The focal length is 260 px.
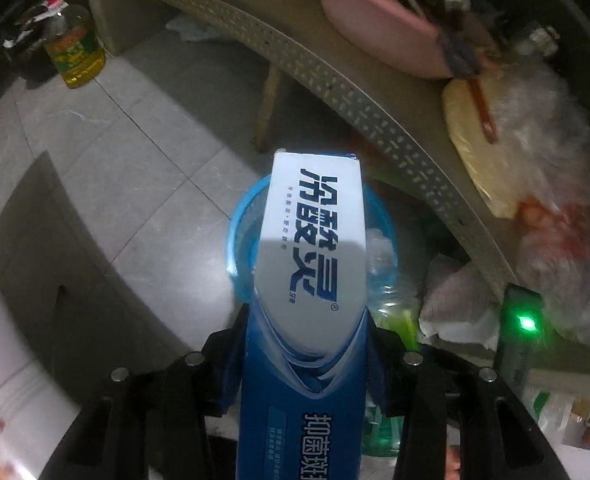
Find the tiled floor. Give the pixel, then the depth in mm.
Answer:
(141, 154), 523 mm

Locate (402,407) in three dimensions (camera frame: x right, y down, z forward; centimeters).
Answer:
(3.1, 4.8, 5.9)

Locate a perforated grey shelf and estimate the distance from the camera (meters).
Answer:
(371, 107), 0.247 meters

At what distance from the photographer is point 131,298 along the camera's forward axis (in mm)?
475

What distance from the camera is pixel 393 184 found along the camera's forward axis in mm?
496

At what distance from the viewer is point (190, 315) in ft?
1.64

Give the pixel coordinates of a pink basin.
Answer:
[379, 31]

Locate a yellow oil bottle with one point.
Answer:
(75, 52)

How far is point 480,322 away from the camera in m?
0.42

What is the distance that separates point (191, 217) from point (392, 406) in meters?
0.54

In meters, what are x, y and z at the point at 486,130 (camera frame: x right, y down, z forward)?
(0.133, -0.078, 0.134)

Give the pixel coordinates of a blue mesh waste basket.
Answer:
(235, 248)

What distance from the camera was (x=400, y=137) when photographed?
250 millimetres

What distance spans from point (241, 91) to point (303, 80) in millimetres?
411

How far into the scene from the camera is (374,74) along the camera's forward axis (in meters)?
0.24

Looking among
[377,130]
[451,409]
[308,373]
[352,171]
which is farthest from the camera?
[377,130]

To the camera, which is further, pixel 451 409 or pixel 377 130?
pixel 377 130

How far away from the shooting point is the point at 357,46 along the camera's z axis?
24.3 cm

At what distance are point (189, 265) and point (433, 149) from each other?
0.48 m

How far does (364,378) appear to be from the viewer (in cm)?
8.4

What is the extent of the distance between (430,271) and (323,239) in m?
0.62

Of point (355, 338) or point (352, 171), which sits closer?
point (355, 338)
